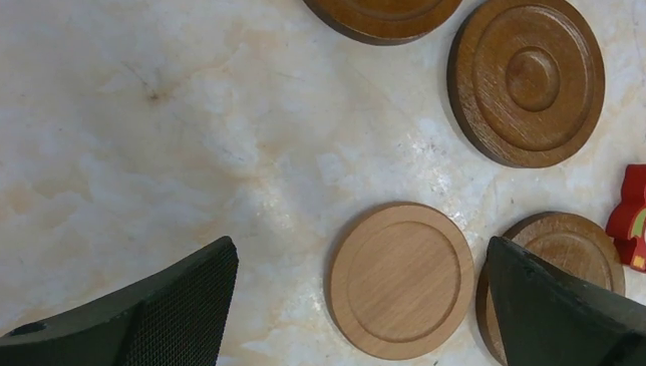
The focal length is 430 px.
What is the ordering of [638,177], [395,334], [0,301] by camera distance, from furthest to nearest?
[638,177] > [395,334] > [0,301]

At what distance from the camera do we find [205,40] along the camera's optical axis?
0.735 ft

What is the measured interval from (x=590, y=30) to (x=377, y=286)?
211 mm

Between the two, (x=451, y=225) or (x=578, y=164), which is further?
(x=578, y=164)

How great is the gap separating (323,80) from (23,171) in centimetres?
14.8

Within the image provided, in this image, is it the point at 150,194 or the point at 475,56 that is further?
the point at 475,56

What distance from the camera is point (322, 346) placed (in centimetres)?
23.9

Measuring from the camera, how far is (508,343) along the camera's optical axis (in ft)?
0.40

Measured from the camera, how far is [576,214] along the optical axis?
27.4cm

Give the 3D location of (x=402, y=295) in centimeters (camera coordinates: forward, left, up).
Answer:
(24.2, -4.6, -6.4)

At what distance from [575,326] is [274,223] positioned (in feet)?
0.55

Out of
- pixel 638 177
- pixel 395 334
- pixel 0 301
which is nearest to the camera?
pixel 0 301

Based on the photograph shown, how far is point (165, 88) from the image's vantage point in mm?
220

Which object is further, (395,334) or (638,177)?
(638,177)

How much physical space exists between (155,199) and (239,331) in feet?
0.26

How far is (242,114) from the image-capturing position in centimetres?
22.8

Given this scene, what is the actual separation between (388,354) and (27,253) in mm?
187

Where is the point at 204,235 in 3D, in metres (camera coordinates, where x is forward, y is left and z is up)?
(0.225, 0.060, -0.027)

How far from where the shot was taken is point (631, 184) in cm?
27.6

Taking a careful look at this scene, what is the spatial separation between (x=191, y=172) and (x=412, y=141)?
0.12m

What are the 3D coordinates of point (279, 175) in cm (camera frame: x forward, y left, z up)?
(23.3, 2.2, 0.4)

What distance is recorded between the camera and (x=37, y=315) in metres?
0.21

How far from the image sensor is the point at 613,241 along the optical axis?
26.9 centimetres
